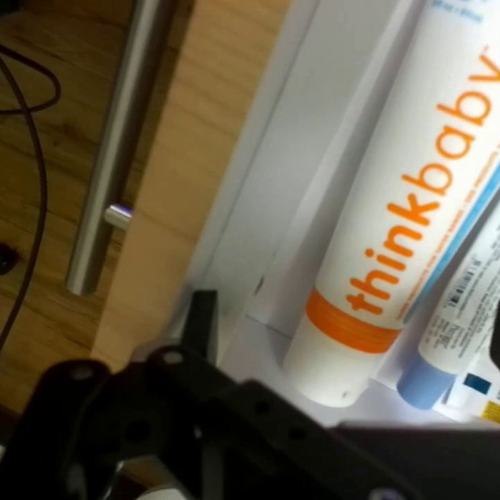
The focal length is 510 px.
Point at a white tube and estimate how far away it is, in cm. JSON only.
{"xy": [489, 47], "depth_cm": 14.8}
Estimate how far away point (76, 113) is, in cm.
100.1
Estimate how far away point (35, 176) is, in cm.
108.6
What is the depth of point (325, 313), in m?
0.186
